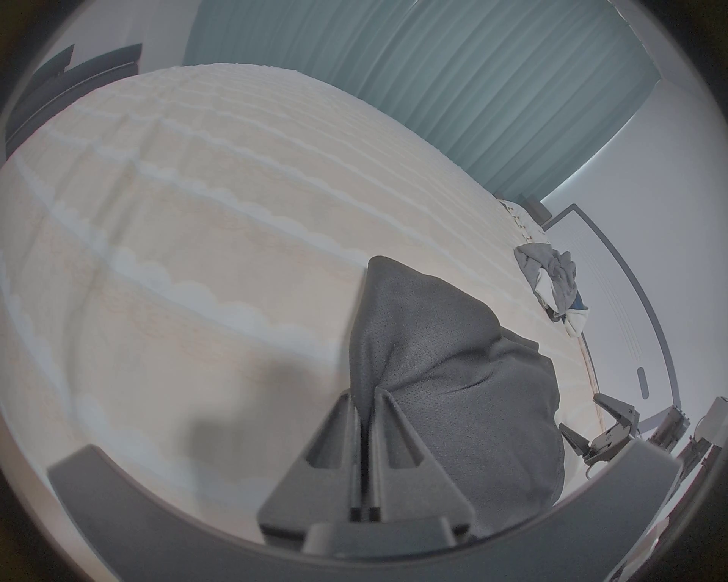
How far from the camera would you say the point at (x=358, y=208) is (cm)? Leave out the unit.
18.8
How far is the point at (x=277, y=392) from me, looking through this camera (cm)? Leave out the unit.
8.2
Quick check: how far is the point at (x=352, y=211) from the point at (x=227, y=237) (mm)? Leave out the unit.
113
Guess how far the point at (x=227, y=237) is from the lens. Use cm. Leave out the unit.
10.7
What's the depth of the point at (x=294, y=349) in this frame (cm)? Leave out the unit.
9.7
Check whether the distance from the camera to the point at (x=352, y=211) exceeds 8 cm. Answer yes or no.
Yes.
